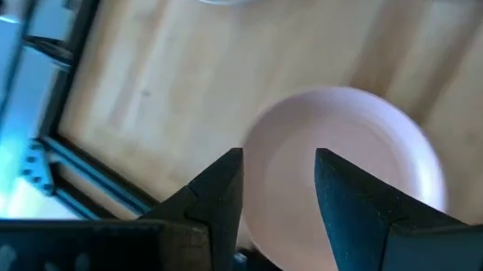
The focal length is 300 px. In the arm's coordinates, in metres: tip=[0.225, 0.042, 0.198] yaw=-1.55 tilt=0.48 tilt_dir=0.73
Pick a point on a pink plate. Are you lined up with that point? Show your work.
Pink plate: at (339, 119)
Spot straight below the gripper: (332, 128)
Error right in the image: about 0.007 m
Error up in the image: about 0.010 m
Image right, in the arm's axes = (cos(yaw), sin(yaw)) = (cos(-1.55), sin(-1.55)) = (0.021, -1.000)
Image up, in the arm's axes = (-sin(yaw), cos(yaw)) = (1.000, 0.021)
Move = error right * image right + error up * image up = 0.007 * (0.021, -1.000) + 0.010 * (1.000, 0.021) = (0.010, -0.007) m
Goal = tip + move = (0.225, 0.042) + (0.010, -0.007) = (0.235, 0.035) m
Distance to move = sqrt(0.010^2 + (-0.007)^2) = 0.012 m
Lined up (within 0.02 m)? 0.012 < 0.02, so yes
